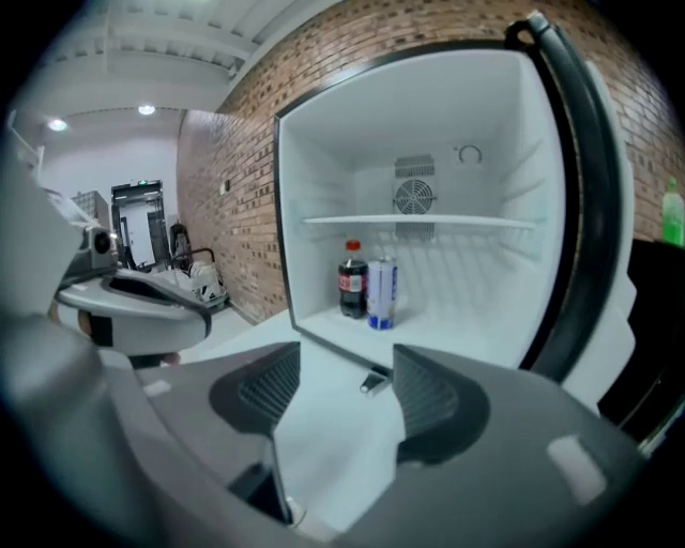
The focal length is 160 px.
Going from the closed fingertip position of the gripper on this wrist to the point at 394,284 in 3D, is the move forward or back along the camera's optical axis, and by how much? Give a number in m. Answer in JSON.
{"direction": "forward", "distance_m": 0.161}

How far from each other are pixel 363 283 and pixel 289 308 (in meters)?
0.169

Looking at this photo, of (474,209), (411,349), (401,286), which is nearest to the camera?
(411,349)

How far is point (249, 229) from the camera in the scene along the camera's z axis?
3.628 feet

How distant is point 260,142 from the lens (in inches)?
32.14

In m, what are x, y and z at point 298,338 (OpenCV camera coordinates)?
(-0.113, 0.169, 0.357)

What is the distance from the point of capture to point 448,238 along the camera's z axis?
0.310 metres

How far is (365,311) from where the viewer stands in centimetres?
33.6

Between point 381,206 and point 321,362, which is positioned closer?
point 321,362

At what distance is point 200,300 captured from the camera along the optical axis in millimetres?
1574

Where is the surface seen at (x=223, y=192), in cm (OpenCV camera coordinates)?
(-117.7, -72.7, 124.5)

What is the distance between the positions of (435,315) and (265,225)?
1041 mm

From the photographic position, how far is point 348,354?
0.268m

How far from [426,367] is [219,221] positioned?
6.697 feet

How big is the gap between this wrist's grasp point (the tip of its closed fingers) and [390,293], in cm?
18.2

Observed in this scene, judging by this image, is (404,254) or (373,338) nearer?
(373,338)

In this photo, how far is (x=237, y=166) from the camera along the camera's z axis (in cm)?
103.1

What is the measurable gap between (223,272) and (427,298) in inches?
88.40

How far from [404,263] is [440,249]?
0.092 metres

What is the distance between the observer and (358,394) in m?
0.223

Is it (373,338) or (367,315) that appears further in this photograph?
(367,315)

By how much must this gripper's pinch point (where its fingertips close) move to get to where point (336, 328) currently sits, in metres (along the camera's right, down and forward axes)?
(-0.011, 0.069, 0.207)

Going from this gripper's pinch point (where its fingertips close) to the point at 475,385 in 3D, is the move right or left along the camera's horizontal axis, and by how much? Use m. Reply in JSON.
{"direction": "right", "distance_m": 0.054}

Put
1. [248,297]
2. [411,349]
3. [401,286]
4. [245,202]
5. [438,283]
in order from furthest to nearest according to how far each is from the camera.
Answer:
[248,297]
[245,202]
[401,286]
[438,283]
[411,349]

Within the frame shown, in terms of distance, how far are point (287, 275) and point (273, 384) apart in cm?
25.8

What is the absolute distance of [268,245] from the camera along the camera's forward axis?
101.8 cm

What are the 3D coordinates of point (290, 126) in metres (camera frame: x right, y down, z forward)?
(-0.102, -0.262, 0.234)
